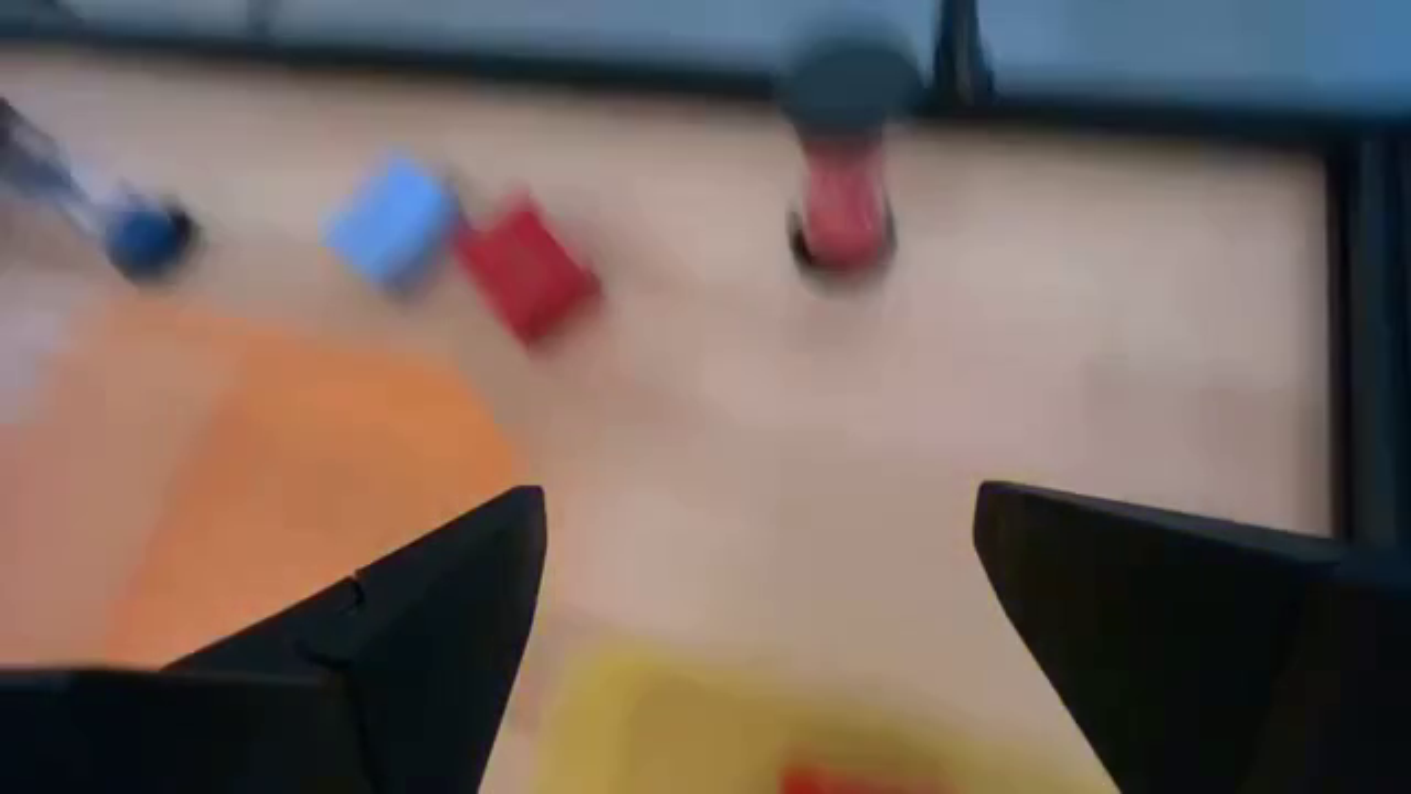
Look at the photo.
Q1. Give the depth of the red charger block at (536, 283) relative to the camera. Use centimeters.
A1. 31.2 cm

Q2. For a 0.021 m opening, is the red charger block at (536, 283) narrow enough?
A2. nope

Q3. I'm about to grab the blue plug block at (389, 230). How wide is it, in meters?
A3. 0.058 m

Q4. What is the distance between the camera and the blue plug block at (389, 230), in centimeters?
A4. 33.7 cm

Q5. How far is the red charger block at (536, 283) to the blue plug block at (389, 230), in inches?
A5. 3.3 in

